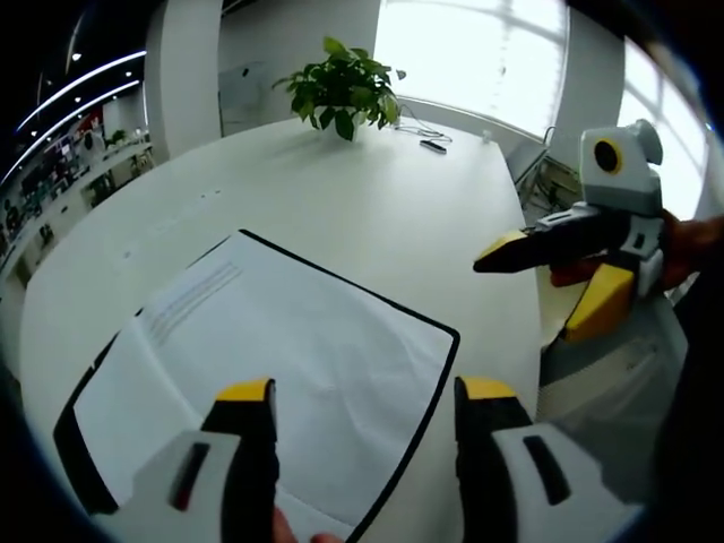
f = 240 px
Input: The point at (267, 283) — depth, in centimetres? A rough figure will do. Spell it out.
Output: Twenty-four centimetres.
Input: Is the page located at (295, 362) or is the point at (451, 354) the farther one from the camera?
Output: The point at (451, 354).
Input: How far from the camera would you say the point at (475, 375) is, in centimetres? A rough figure will do. Spell it out.
Output: Nineteen centimetres.
Input: Estimate the real-world distance between the point at (535, 195) and the page located at (295, 362). (Unit: centimetres) A rough figure will do. Spell it out.
Output: Two hundred thirty-three centimetres.
Input: Along the viewing direction, how far away is the point at (544, 155), in centimetres? A rough figure will do. Spell it out.
Output: One hundred forty-one centimetres.
Input: the camera and the point at (535, 195) less than 97 centimetres apart? True or false?
Output: False.
Input: Depth reading at the point at (256, 230), in centimetres? A rough figure will do. Spell it out.
Output: Thirty-two centimetres.
Input: What is the depth value of the point at (309, 248), in centimetres? A rough figure will do. Spell it out.
Output: Thirty centimetres.
